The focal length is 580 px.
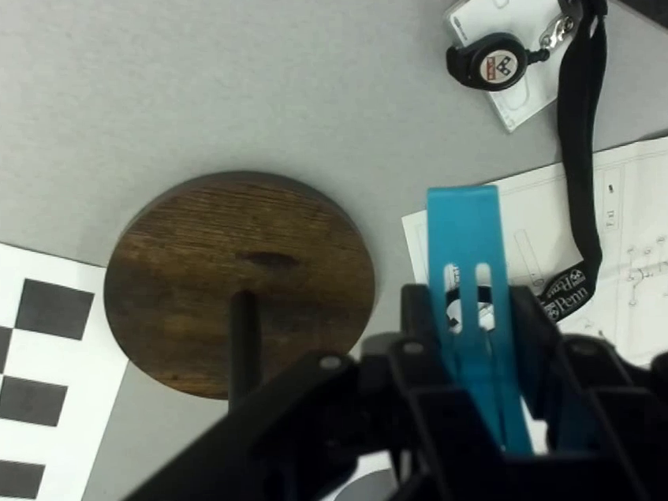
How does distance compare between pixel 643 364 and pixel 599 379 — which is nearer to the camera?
pixel 599 379

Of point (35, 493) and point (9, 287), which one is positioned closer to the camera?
point (9, 287)

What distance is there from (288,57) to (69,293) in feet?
0.632

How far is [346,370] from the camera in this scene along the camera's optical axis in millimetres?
117

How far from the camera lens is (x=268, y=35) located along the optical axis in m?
0.299

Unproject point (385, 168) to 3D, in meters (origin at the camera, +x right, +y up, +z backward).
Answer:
(0.031, 0.049, -0.346)

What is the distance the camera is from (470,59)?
30.1 centimetres

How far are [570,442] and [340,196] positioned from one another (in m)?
0.255

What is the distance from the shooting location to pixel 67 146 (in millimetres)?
313

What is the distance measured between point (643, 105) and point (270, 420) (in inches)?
13.49

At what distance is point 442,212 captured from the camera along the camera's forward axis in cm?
17.1

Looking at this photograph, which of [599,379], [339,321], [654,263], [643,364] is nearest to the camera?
[599,379]

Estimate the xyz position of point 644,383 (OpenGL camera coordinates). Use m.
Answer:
(0.064, -0.027, -0.117)

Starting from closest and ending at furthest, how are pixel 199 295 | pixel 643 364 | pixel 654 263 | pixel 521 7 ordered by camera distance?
pixel 521 7 < pixel 199 295 < pixel 654 263 < pixel 643 364

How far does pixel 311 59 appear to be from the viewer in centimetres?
30.8

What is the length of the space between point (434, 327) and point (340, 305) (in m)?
0.235

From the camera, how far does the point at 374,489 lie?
474 millimetres

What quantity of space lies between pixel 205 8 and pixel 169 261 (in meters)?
0.140

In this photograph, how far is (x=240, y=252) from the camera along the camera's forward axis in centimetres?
34.3

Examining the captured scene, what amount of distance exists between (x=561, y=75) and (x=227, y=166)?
0.636 feet

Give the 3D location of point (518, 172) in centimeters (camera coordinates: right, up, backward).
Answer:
(11.7, 4.9, -36.2)

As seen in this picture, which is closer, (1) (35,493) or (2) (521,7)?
(2) (521,7)

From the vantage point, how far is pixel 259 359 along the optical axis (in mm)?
315
